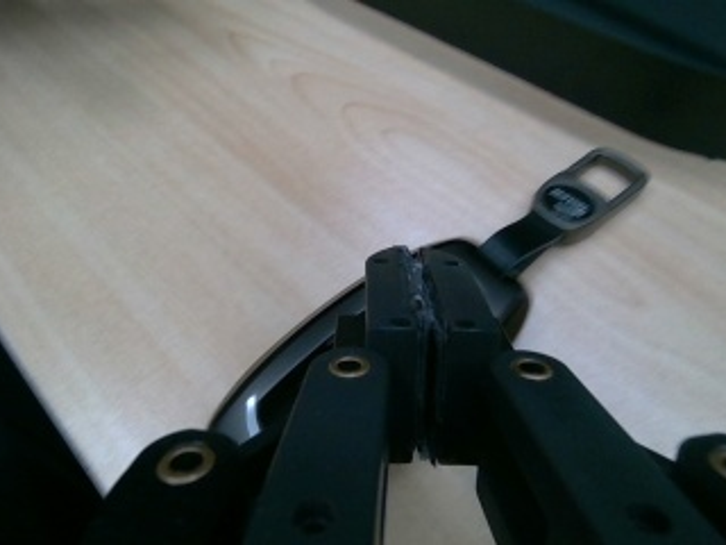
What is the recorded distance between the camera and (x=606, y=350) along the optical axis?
13.3cm

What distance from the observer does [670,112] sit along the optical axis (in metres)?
0.160

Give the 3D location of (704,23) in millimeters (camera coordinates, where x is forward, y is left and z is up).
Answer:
(204, -144, 105)

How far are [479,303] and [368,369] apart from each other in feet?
0.077

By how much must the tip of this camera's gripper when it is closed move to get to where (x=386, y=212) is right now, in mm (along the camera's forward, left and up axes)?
(50, 3, 26)

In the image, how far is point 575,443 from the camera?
0.057 meters

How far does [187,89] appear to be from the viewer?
203 mm

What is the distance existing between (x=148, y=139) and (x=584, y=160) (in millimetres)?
159

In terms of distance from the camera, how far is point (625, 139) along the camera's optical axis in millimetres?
174

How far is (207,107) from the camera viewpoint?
196 millimetres

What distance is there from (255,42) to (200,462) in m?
0.203

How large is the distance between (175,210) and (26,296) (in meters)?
0.052

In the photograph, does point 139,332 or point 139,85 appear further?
point 139,85

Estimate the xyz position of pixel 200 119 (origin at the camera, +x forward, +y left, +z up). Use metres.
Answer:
(0.192, 0.063, 0.060)

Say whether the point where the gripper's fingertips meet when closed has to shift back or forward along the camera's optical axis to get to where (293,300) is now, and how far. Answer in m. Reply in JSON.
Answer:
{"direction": "forward", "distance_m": 0.034}

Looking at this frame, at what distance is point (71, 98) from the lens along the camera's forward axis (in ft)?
0.671

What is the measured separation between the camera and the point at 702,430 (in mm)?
120

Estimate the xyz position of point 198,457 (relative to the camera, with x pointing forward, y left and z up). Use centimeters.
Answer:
(6.1, 2.0, -2.3)

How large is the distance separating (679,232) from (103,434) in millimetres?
176

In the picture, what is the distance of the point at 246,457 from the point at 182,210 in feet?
0.405

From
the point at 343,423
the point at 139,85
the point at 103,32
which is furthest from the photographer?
the point at 103,32

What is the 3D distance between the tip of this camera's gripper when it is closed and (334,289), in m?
0.040

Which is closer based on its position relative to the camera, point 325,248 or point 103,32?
point 325,248

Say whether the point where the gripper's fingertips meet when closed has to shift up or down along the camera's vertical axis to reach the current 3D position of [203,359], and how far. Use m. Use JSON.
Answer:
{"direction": "down", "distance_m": 0.018}

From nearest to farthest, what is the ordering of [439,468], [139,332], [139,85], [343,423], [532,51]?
[343,423] → [439,468] → [139,332] → [532,51] → [139,85]

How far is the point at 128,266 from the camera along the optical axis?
0.514 ft

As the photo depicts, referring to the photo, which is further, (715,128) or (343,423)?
(715,128)
